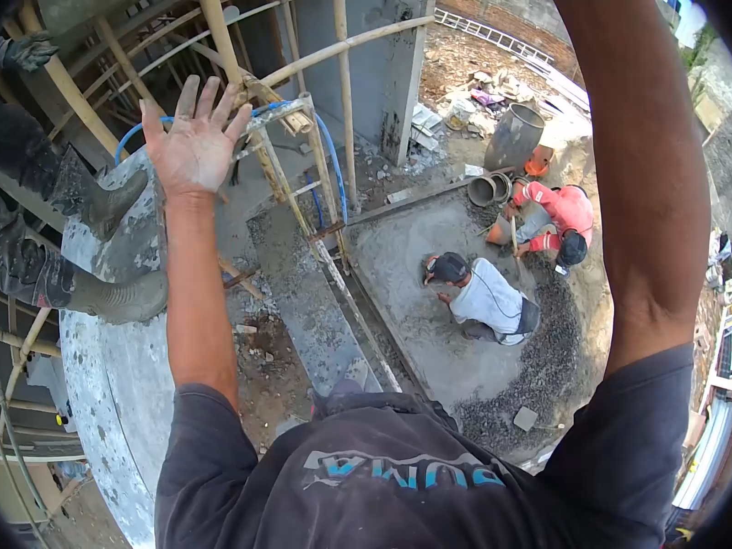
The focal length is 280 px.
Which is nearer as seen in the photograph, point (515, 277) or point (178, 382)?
point (178, 382)

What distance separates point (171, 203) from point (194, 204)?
0.029 meters

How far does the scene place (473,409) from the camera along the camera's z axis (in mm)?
1894

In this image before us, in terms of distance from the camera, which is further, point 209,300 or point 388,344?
point 388,344

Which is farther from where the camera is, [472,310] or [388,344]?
[388,344]

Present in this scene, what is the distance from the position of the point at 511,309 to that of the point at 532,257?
38.86 inches

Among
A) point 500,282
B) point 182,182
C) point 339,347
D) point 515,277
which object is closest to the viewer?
point 182,182

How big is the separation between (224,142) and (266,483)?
0.365m

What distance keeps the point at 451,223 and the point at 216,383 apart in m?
2.412

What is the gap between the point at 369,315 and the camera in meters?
2.303

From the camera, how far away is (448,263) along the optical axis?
1.471 meters

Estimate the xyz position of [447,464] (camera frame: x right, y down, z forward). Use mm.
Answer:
(80, 181, 216)

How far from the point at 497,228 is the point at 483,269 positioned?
0.821 meters

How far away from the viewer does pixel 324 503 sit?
15.9cm

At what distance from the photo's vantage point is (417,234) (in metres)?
2.475

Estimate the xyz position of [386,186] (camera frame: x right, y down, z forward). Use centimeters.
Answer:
(21.6, -91.7, 284.6)

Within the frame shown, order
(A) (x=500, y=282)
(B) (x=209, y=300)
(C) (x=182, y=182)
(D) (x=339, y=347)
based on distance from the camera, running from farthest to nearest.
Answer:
(A) (x=500, y=282) → (D) (x=339, y=347) → (B) (x=209, y=300) → (C) (x=182, y=182)

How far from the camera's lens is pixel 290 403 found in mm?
2152

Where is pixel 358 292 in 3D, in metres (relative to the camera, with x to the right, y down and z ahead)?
(-0.064, 0.149, 2.370)

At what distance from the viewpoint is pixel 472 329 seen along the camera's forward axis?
187.9 cm

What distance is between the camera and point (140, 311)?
51.6 centimetres

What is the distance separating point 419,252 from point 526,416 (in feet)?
5.532

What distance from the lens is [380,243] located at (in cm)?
238.6
